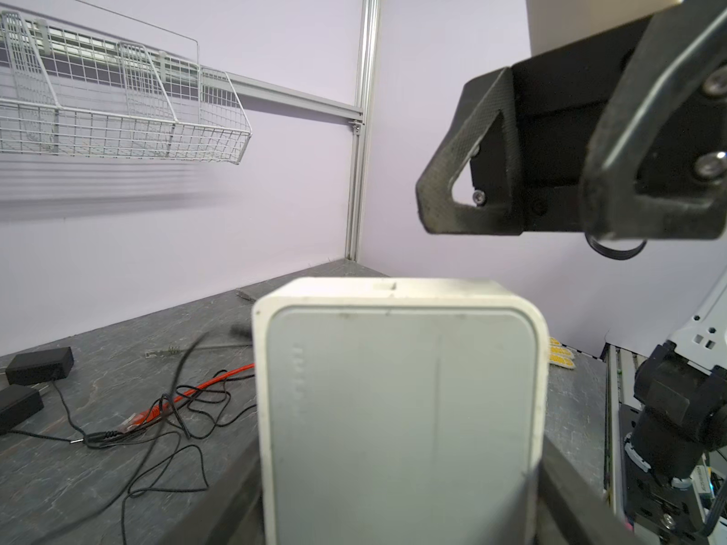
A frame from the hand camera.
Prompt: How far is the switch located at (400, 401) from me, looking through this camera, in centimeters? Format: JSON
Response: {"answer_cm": 7.2}

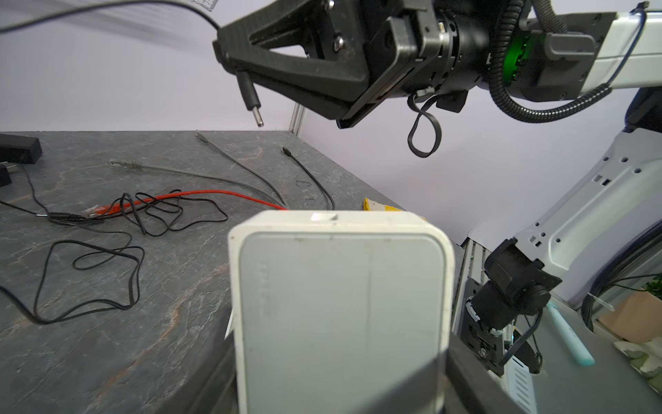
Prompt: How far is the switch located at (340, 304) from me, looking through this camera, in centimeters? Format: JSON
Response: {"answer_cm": 7.1}

